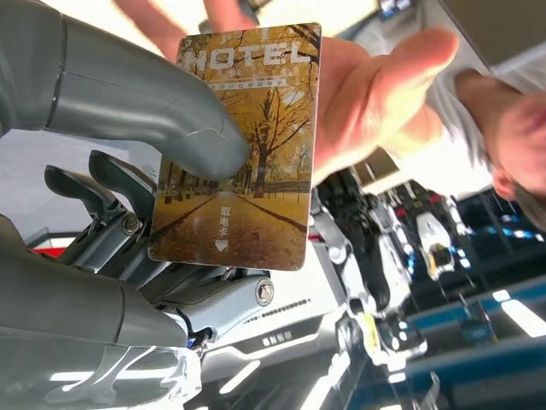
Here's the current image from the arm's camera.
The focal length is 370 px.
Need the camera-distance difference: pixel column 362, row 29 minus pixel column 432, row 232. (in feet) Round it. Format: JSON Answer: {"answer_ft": -10}
